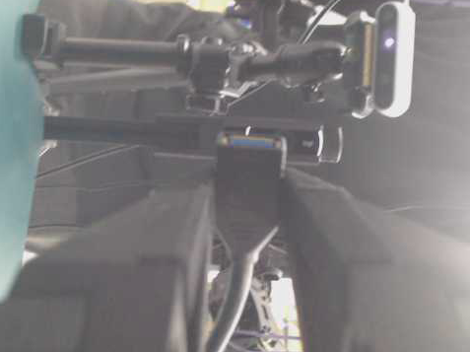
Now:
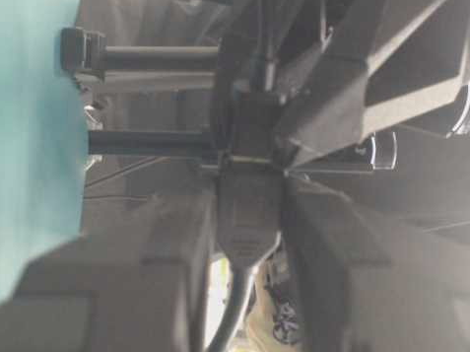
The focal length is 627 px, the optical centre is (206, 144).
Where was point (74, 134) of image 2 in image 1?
[30, 119]
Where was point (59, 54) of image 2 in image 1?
[19, 41]
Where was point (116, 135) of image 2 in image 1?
[73, 123]
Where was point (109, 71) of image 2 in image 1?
[69, 61]
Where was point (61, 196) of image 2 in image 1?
[15, 181]
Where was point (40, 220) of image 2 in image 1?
out of view
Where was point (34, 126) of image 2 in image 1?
out of view
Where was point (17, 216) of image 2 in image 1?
out of view
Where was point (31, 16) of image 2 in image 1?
out of view
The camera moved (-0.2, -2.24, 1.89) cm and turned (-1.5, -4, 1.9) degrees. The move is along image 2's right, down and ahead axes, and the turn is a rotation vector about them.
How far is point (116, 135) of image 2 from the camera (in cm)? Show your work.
Same point in image 1: (73, 123)
Lens distortion: small
Corrected for the turn = (73, 123) rotated by (1.5, 4, -1.9) degrees = (117, 111)
Parallax in y = 111 - 135 = -24 px
Pixels from centre = 111 - 144 = -33 px
Depth = (focal length · move down - pixels from centre · move ahead) / parallax = (627 · (-2.24) - (-33) · 1.89) / (-24) = (-1404.48 - (-62.37)) / (-24) = -1342.11 / (-24) = 55.9 cm
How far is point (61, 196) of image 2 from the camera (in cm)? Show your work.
Same point in image 1: (15, 181)
Lens distortion: small
Corrected for the turn = (15, 181) rotated by (1.5, 4, -1.9) degrees = (63, 169)
Parallax in y = 169 - 196 = -27 px
Pixels from centre = 169 - 144 = 25 px
Depth = (focal length · move down - pixels from centre · move ahead) / parallax = (627 · (-2.24) - 25 · 1.89) / (-27) = (-1404.48 - 47.25) / (-27) = -1451.73 / (-27) = 53.8 cm
